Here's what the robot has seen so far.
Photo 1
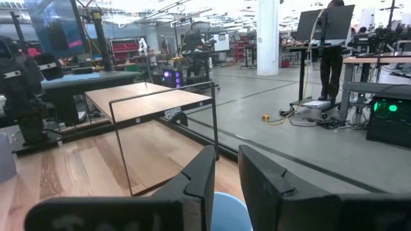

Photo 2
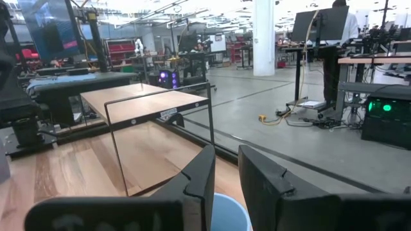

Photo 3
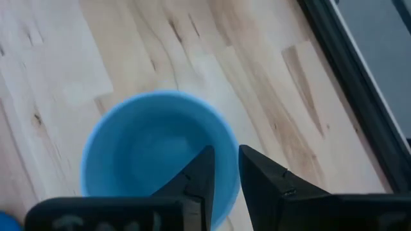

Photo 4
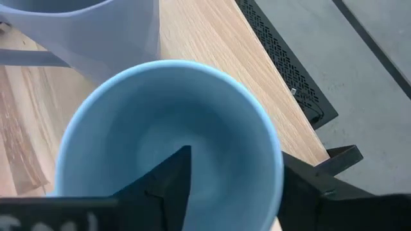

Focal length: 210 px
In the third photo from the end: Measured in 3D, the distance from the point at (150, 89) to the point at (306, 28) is 276.6 cm.
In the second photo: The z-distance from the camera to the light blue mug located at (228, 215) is 23.1 cm.
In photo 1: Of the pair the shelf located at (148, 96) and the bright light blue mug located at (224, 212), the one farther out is the shelf.
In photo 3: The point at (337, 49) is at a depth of 22.8 cm.
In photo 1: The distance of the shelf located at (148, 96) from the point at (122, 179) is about 19.5 cm.
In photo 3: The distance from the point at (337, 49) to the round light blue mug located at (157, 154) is 22.0 cm.
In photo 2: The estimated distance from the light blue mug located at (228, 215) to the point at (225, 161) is 25.1 cm.
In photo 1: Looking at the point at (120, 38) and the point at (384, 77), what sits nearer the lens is the point at (384, 77).
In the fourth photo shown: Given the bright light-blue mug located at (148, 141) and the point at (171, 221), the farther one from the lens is the bright light-blue mug located at (148, 141).
